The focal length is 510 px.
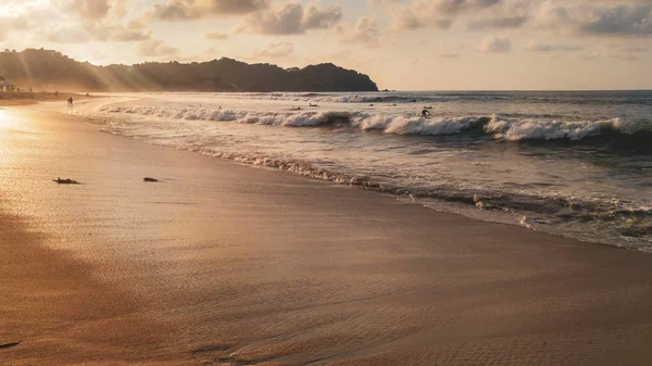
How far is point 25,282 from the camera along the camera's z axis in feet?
11.7

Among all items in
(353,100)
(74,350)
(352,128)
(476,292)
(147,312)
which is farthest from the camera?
(353,100)

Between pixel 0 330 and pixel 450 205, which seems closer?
pixel 0 330

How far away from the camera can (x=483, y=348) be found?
291cm

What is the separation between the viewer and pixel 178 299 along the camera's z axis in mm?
3443

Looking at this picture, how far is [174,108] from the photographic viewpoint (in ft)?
139

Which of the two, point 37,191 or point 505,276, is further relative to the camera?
point 37,191

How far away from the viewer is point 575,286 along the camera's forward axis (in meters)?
4.01

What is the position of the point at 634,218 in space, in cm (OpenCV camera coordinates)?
(378, 44, 625)

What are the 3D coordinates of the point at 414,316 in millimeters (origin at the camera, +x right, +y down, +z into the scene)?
(580, 876, 3342)

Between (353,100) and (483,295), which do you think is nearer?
(483,295)

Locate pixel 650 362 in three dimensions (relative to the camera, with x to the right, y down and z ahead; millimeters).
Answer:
(1782, 985, 2801)

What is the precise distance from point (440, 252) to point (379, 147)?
11.1 metres

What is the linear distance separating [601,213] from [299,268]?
4.40 meters

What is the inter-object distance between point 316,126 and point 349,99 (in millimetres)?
39141

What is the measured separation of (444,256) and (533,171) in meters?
6.73

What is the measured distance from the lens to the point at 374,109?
132 feet

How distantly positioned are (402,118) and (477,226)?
54.1 ft

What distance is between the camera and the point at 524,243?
5258mm

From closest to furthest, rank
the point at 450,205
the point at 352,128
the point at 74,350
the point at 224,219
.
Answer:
the point at 74,350 → the point at 224,219 → the point at 450,205 → the point at 352,128

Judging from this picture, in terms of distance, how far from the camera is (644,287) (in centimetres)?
400

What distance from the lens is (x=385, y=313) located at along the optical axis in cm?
338

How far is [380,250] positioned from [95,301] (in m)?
2.58
